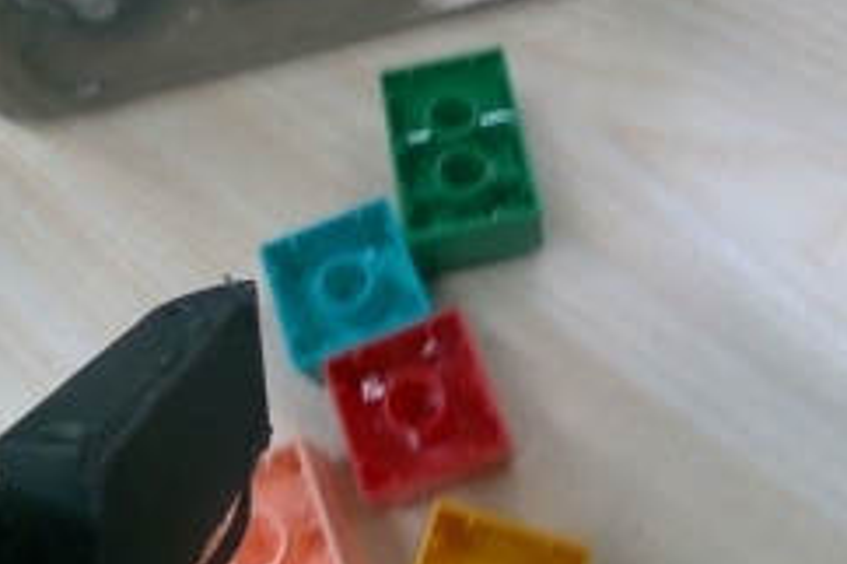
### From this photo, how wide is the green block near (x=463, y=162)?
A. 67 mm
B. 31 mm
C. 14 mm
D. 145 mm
B. 31 mm

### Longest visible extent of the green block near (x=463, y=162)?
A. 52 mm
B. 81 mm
A. 52 mm

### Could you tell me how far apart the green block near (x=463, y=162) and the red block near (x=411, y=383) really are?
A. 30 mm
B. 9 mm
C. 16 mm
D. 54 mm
D. 54 mm

